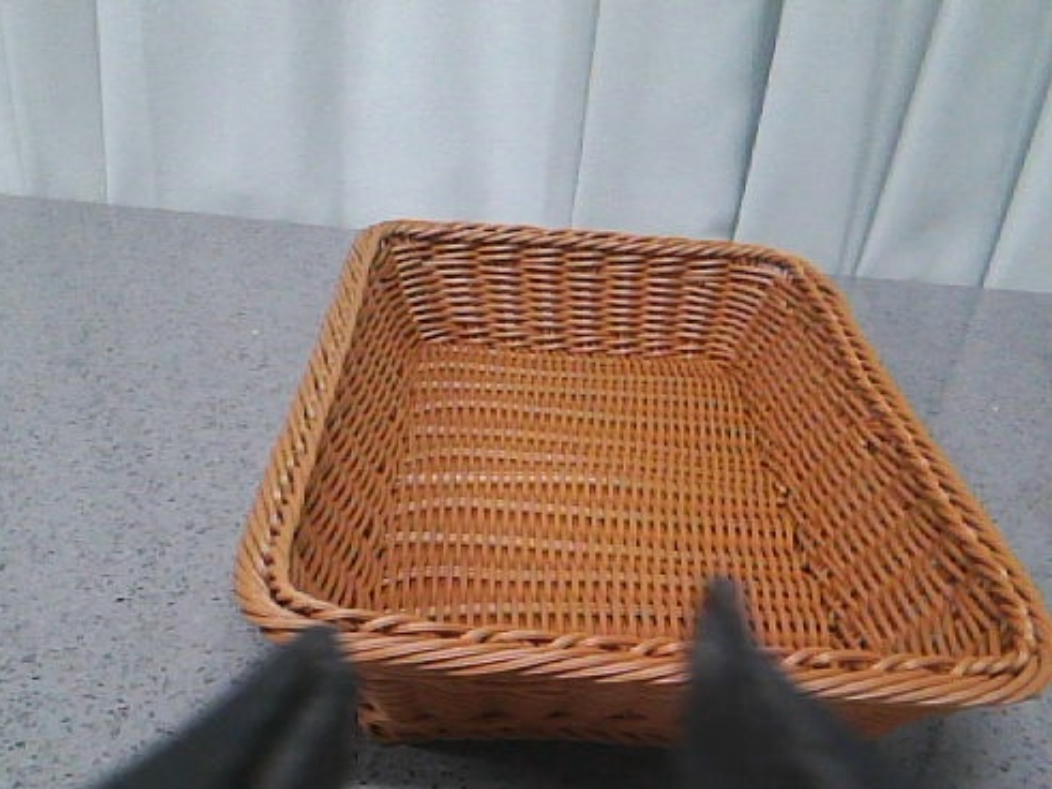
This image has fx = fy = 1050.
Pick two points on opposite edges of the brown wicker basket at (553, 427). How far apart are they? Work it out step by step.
Actual span ≈ 24.5 cm
Opposite edges: (263, 478), (964, 490)
Apparent span = sqrt((964 - 263)^2 + (490 - 478)^2) = 701 px
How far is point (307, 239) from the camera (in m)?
0.713
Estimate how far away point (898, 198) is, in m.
0.737
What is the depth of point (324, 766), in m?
0.099
